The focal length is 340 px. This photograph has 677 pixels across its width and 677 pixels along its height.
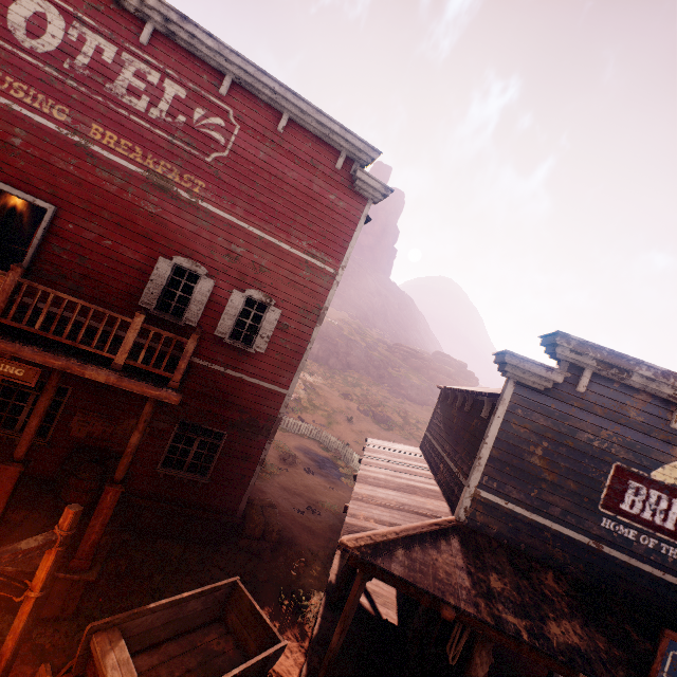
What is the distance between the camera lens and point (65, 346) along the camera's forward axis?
611 cm

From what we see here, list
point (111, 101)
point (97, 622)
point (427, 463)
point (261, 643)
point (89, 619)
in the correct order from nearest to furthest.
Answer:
point (97, 622), point (261, 643), point (89, 619), point (111, 101), point (427, 463)

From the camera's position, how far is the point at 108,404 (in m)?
8.79

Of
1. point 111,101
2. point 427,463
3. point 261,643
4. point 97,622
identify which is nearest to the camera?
point 97,622

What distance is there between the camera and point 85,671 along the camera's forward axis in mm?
4871

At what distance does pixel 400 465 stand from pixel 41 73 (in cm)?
1417

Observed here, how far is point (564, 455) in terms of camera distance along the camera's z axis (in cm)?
733

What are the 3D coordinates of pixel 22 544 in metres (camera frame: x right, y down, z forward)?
(-3.78, 2.46, 4.05)

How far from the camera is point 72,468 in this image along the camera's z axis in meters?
8.03

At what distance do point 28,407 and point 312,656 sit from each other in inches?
336

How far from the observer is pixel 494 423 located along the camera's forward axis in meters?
7.57

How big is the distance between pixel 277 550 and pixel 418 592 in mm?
6429

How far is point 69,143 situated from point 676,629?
1659cm

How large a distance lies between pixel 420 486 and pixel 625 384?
17.9 ft

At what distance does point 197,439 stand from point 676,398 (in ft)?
37.7

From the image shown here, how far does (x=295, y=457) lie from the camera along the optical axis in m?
19.7

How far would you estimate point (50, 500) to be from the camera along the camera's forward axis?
782cm

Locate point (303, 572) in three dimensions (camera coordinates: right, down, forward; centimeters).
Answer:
(-110, 731, 1055)

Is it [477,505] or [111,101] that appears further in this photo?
[111,101]

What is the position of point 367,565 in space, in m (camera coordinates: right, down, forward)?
(0.49, 3.80, 5.67)

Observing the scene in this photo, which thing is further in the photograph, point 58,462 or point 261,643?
point 58,462

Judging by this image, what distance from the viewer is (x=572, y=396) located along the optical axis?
7449 mm

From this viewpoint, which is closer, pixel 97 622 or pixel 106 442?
pixel 97 622
